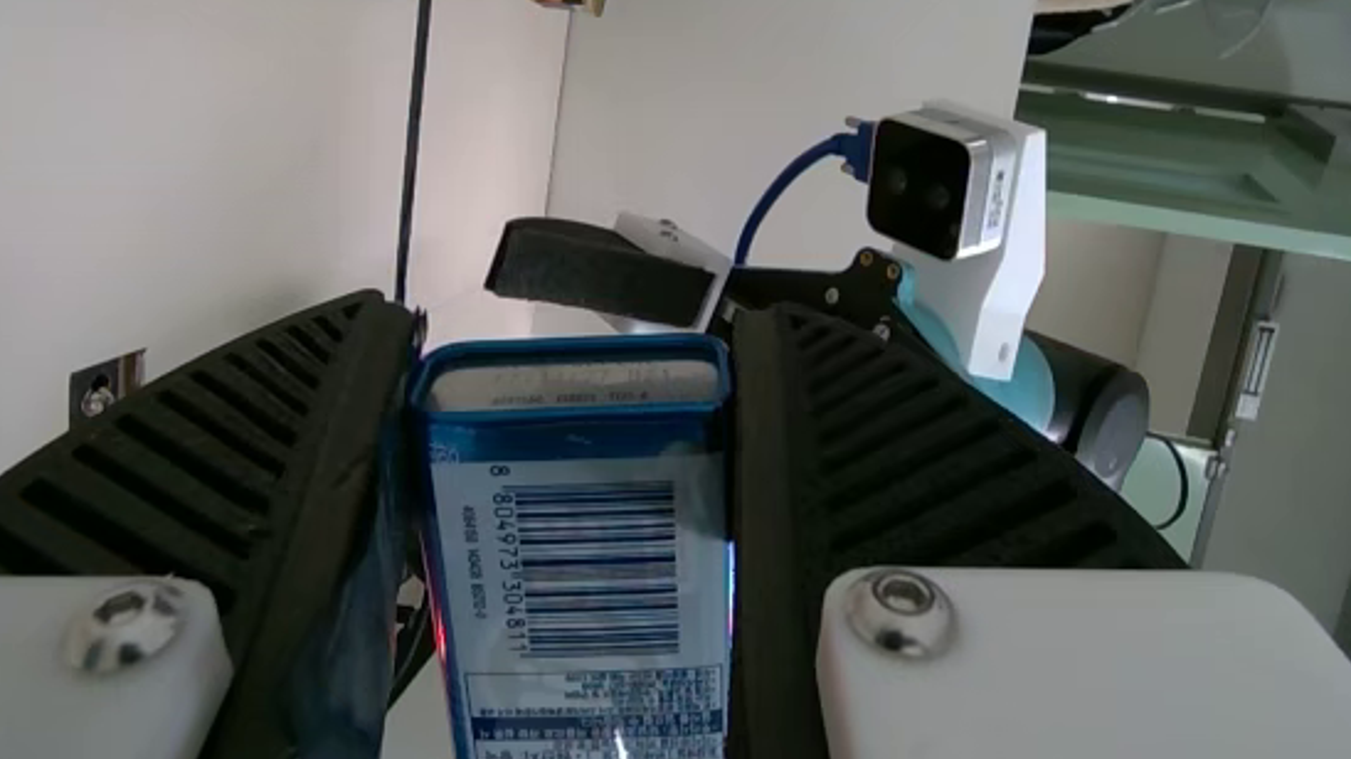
Before I do anything, I need to know how wide the printed barcode is.
Answer:
1.8 cm.
How far is the printed barcode from me, looking through this camera?
Answer:
11.0 cm.
